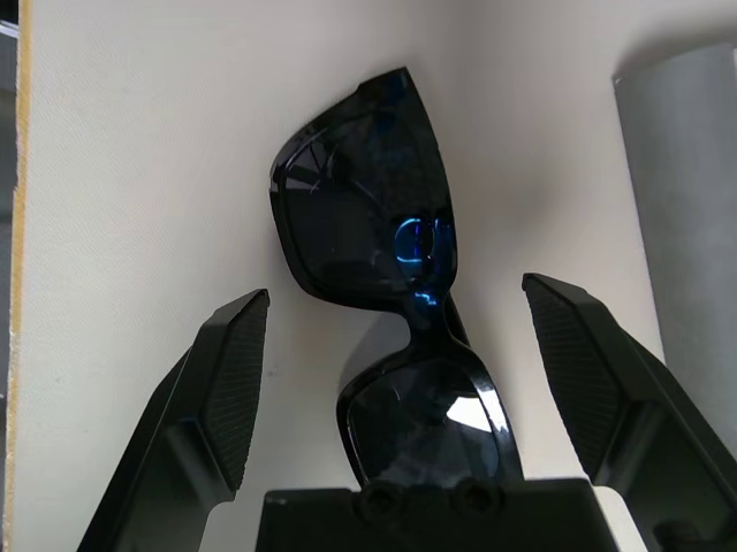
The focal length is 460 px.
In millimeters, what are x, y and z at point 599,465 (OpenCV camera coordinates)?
(47, 38, 90)

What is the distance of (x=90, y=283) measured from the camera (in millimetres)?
137

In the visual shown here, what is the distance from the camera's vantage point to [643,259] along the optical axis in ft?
0.519

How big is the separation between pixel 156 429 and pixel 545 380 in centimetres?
12.7

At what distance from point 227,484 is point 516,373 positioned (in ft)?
0.342

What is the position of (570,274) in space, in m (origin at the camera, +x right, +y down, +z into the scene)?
(0.071, -0.001, 0.155)

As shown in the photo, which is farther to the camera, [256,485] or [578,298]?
[256,485]

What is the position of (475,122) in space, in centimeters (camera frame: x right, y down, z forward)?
(3.7, -5.0, 14.8)

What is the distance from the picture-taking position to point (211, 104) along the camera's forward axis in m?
0.138

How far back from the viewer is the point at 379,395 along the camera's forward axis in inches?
5.43

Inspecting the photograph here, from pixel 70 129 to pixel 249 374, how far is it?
9.4 centimetres

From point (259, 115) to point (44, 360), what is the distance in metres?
0.100

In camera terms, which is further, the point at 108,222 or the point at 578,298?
the point at 108,222

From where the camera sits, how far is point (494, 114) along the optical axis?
149 millimetres

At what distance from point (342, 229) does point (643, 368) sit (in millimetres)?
84

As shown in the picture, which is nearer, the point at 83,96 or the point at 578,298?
the point at 578,298

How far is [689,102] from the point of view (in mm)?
144

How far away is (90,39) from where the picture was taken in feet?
0.436

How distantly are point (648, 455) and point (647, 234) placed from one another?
0.104 metres

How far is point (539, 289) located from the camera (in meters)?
0.120

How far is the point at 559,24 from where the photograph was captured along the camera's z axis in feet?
0.491
